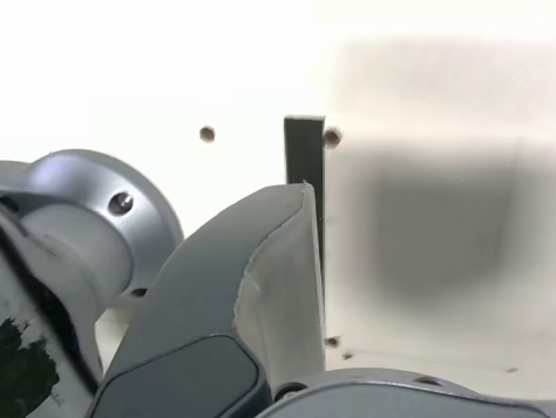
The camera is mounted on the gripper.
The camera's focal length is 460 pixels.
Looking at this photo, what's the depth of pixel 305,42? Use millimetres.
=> 209 millimetres
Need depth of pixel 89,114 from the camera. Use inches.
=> 9.9 inches
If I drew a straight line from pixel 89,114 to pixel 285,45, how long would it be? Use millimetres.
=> 114 millimetres
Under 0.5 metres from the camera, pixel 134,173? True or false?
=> true
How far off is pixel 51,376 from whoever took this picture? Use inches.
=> 7.9 inches
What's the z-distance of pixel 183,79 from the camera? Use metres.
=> 0.230 metres
